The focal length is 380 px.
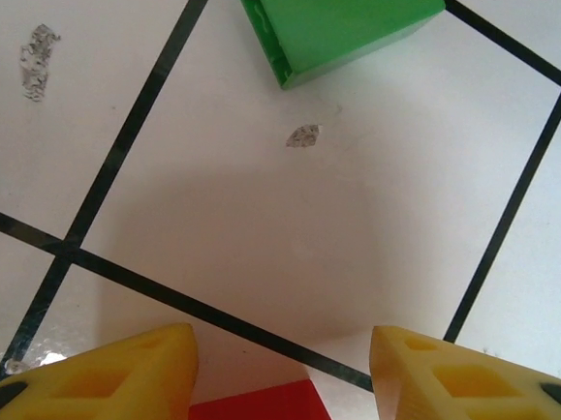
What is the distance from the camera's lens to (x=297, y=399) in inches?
3.68

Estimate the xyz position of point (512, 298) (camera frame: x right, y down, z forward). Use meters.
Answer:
(0.066, 0.025, 0.110)

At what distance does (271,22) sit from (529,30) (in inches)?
3.02

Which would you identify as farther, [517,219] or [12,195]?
[517,219]

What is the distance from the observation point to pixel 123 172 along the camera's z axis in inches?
3.50

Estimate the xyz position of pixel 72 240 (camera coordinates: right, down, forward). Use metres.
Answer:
(-0.048, 0.007, 0.088)

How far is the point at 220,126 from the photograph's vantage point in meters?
0.092

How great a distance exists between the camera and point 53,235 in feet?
0.285

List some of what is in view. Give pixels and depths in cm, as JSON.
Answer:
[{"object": "red lego", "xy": [249, 410], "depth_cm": 9.1}, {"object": "green lego", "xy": [341, 14], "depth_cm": 8.0}]

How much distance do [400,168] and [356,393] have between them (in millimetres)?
61

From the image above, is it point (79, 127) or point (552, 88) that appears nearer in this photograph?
point (79, 127)

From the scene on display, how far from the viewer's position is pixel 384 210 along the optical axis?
0.331 feet

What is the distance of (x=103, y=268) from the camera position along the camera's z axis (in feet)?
0.293

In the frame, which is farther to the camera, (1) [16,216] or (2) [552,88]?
(2) [552,88]

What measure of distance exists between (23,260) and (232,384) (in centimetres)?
5.8

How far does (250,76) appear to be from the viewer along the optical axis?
9.3 cm

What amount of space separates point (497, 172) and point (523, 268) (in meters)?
0.029

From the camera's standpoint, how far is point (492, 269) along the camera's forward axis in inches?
4.25
